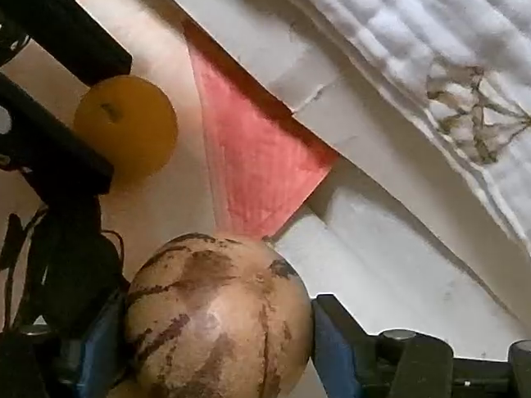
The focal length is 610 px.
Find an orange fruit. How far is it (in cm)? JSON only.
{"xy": [127, 119], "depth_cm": 17.8}
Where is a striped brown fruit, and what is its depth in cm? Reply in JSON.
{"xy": [218, 315], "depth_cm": 12.9}
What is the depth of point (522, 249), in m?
0.167
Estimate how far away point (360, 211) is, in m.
0.224
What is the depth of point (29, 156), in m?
0.151
